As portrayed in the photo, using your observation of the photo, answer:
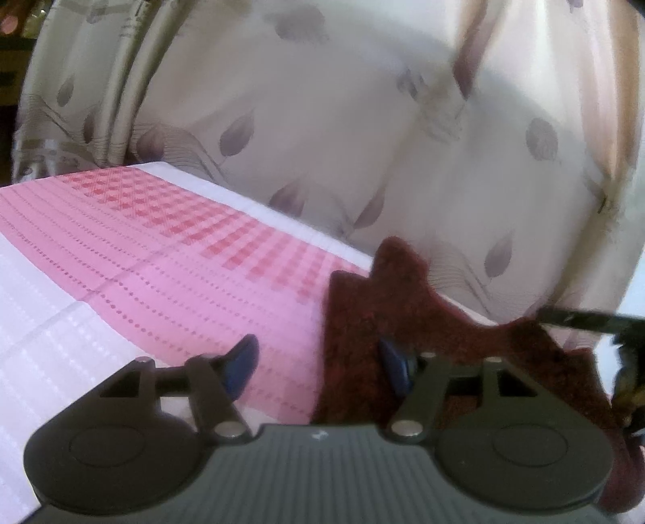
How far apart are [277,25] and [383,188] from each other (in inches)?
13.23

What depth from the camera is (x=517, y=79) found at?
1.164 feet

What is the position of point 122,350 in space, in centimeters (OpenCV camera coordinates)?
(-11.3, 4.7, 14.0)

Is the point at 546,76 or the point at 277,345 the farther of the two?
the point at 546,76

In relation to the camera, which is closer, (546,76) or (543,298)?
(546,76)

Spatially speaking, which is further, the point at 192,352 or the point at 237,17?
the point at 237,17

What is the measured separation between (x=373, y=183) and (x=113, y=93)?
49.3 centimetres

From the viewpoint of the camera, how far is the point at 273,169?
1.577ft

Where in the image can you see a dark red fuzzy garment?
(363, 318)

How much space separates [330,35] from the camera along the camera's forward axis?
1.248 feet

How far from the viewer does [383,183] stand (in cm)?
45.4

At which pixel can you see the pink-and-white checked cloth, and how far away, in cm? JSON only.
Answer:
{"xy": [169, 258], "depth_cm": 24.2}

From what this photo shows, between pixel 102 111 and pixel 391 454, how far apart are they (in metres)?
0.626

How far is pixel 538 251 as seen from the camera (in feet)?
1.491

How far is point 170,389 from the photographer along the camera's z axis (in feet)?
0.252

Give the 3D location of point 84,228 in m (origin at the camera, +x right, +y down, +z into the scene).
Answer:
(-0.219, -0.037, 0.214)

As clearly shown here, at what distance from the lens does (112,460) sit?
0.042m

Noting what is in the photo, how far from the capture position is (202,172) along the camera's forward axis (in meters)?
0.495

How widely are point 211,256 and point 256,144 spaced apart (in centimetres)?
27.3
